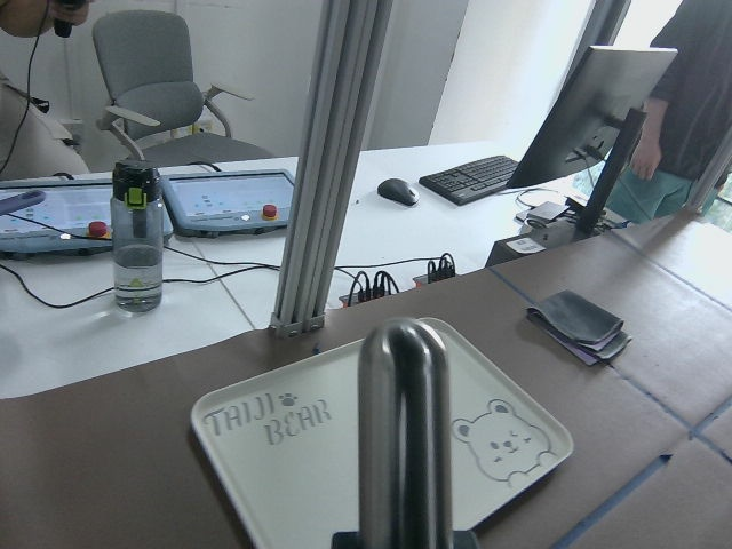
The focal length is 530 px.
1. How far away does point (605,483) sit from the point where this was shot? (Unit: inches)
24.1 inches
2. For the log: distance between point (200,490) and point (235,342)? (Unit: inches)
8.1 inches
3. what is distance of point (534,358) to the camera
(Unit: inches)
30.5 inches
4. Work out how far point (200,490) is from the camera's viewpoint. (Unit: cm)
49.5 centimetres
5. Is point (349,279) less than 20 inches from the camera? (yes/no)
No
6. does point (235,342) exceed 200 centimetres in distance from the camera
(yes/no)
No
